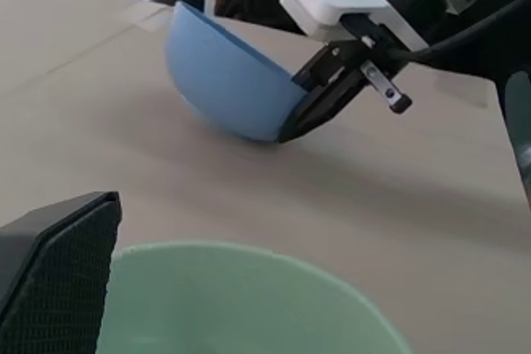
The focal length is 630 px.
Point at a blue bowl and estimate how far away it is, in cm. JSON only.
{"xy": [235, 87], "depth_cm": 42.3}
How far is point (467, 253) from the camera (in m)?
0.39
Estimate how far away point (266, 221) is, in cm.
37.7
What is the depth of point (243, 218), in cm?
37.6
